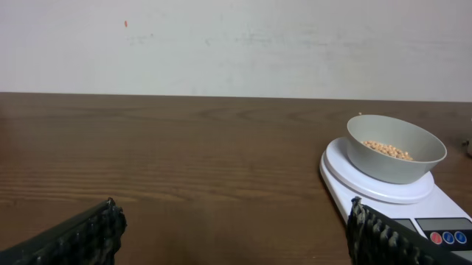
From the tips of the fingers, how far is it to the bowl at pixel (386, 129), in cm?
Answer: 35.5 centimetres.
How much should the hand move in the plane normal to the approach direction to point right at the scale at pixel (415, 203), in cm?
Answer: Right: 22.3 centimetres / down: 13.8 centimetres.
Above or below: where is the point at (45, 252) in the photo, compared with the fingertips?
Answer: Below.
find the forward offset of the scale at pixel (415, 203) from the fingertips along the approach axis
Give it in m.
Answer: 0.157 metres.
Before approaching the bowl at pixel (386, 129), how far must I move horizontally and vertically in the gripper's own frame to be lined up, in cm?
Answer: Right: 22.7 centimetres / down: 8.4 centimetres.
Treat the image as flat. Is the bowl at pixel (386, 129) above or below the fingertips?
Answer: Above.
